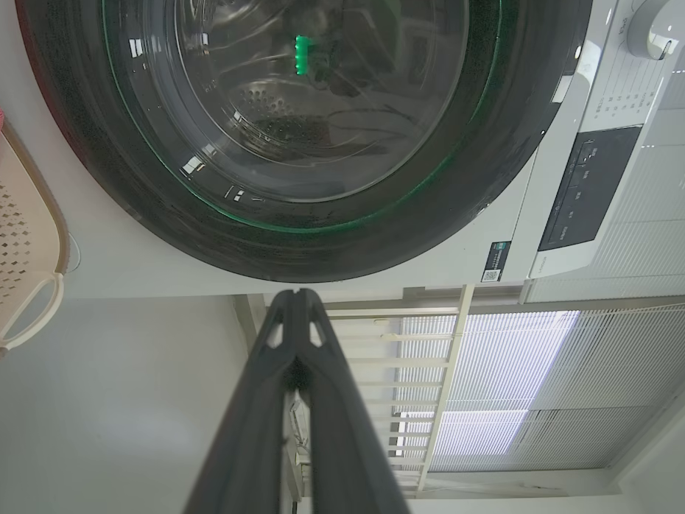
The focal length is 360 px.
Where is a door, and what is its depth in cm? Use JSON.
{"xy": [486, 190], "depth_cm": 35.8}
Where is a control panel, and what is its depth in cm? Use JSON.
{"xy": [591, 190], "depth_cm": 42.3}
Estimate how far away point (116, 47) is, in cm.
32.1
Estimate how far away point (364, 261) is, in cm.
41.8
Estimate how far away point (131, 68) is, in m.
0.342
